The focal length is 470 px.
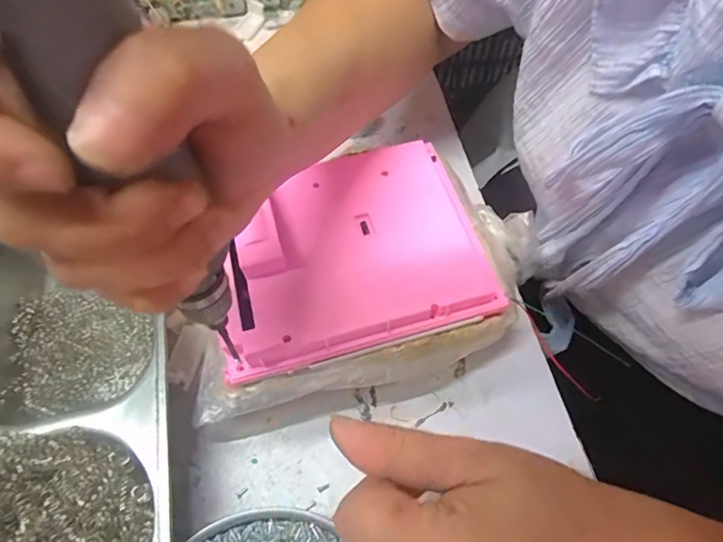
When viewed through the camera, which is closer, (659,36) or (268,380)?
(659,36)

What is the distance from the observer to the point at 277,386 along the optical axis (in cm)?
25.6

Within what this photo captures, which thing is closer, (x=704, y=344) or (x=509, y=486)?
(x=509, y=486)

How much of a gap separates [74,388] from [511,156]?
84.9cm

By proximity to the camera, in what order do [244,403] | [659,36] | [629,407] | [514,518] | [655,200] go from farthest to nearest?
[629,407] → [244,403] → [655,200] → [659,36] → [514,518]

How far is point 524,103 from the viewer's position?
0.290 metres

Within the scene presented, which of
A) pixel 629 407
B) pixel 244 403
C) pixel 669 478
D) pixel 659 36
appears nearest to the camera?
pixel 659 36

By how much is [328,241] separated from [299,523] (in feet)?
0.502

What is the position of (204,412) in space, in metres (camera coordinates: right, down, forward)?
(-0.084, 0.076, 0.252)

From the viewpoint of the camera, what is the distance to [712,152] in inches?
7.83

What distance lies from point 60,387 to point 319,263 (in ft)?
0.561

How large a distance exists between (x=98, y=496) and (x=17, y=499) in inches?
1.44

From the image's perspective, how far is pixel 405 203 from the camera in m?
0.296

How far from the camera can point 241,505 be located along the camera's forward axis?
0.844ft

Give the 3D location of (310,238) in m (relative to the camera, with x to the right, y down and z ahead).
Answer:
(-0.030, -0.019, 0.277)

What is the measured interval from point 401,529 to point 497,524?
0.030m

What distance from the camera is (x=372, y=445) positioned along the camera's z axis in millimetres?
175

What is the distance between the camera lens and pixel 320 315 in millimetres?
257

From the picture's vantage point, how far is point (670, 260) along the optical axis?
0.745ft

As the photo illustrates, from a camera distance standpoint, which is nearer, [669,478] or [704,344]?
[704,344]

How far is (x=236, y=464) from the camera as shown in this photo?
0.269m

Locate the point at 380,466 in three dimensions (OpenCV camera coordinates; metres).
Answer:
(0.007, 0.072, 0.171)

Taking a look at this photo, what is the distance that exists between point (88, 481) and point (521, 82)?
1.047 ft
